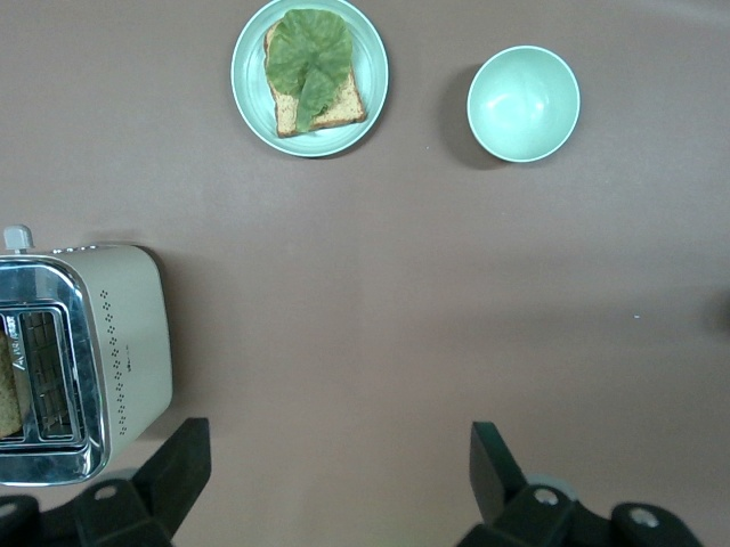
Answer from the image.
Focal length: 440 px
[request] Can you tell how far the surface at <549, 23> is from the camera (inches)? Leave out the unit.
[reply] 22.3
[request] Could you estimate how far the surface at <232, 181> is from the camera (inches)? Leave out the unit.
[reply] 23.6
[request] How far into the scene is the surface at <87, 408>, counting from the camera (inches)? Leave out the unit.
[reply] 18.3
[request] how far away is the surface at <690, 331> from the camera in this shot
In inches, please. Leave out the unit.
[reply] 24.5
